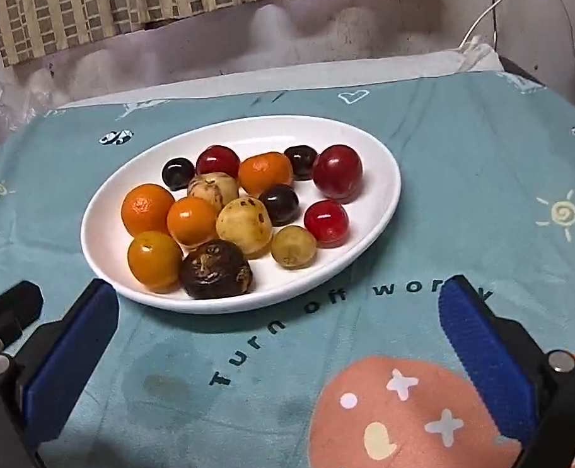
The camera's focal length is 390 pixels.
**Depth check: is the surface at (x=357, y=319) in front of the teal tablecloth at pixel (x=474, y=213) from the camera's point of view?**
yes

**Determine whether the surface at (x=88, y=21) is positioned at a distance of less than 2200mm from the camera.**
yes

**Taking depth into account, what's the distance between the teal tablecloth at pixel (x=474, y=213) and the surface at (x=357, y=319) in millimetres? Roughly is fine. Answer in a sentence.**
Taking depth into account, the teal tablecloth at pixel (x=474, y=213) and the surface at (x=357, y=319) are 121mm apart.

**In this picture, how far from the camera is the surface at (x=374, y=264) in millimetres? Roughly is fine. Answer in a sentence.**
In camera coordinates, the surface at (x=374, y=264) has a depth of 251mm.

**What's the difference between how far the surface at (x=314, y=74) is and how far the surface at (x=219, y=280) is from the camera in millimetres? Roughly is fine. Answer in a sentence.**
From the viewpoint, the surface at (x=314, y=74) is farther than the surface at (x=219, y=280) by approximately 352mm.

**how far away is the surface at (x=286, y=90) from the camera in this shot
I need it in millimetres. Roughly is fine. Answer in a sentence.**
Seen from the camera, the surface at (x=286, y=90) lies at a depth of 538mm.

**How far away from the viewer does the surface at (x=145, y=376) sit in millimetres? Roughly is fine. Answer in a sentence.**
Looking through the camera, the surface at (x=145, y=376) is about 206mm away.

